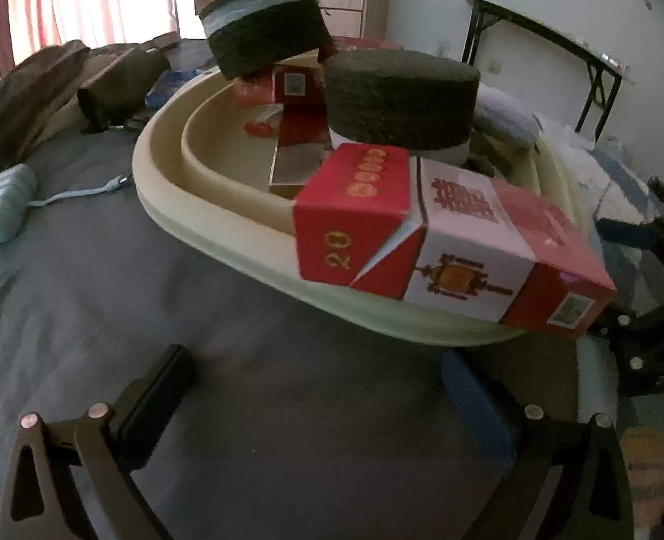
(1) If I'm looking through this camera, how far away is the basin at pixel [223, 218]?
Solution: around 0.089 metres
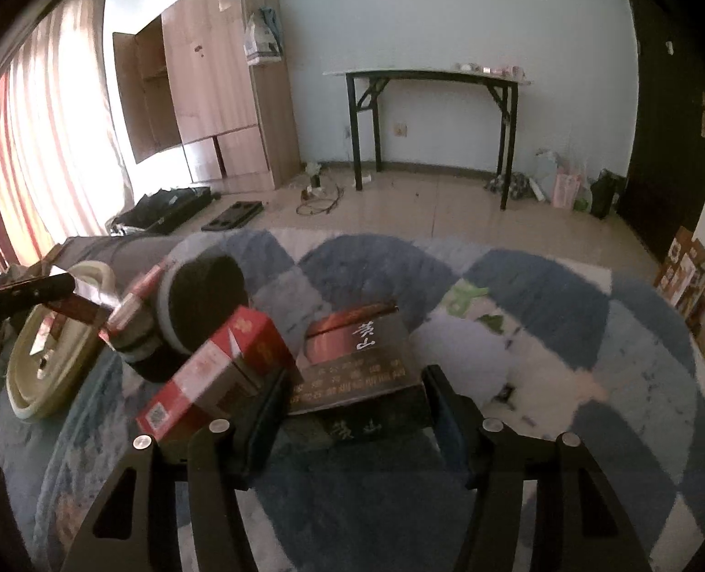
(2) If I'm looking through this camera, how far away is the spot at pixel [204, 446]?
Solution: around 0.064 metres
